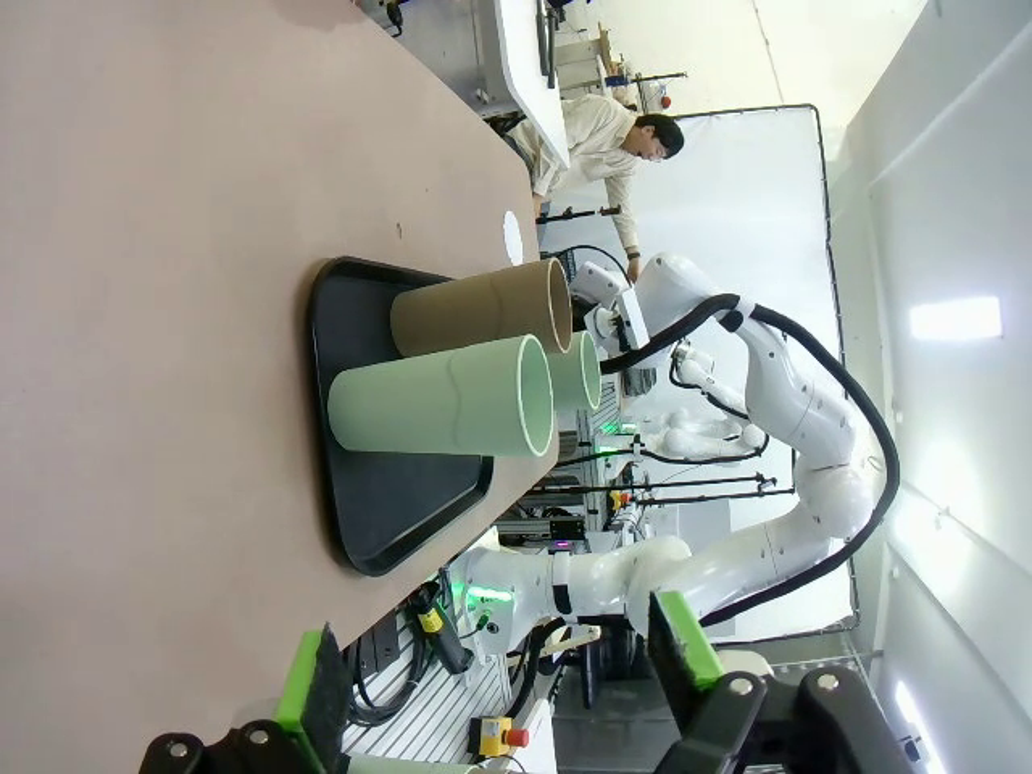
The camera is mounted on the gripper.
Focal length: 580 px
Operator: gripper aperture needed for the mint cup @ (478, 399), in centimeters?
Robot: 7.1cm
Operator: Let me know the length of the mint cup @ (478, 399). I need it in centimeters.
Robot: 17.2cm
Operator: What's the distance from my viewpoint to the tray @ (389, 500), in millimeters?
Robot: 508mm
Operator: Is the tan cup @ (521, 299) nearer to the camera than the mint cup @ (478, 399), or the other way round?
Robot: The mint cup
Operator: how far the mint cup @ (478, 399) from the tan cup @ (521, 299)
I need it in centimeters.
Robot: 13.4cm
